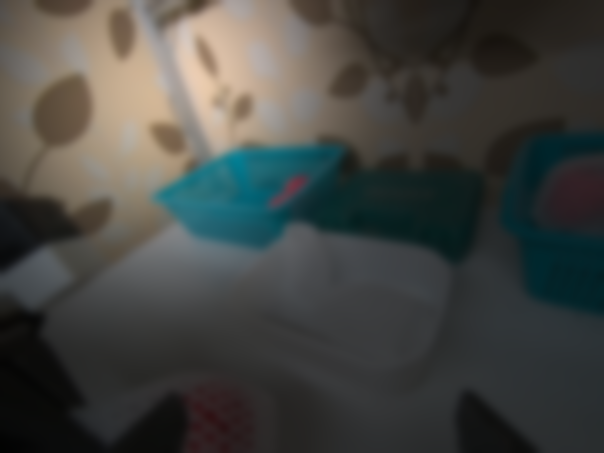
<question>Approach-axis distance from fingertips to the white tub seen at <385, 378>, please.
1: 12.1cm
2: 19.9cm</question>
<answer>1</answer>
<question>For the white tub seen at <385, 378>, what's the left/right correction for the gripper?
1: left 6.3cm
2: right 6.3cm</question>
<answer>2</answer>
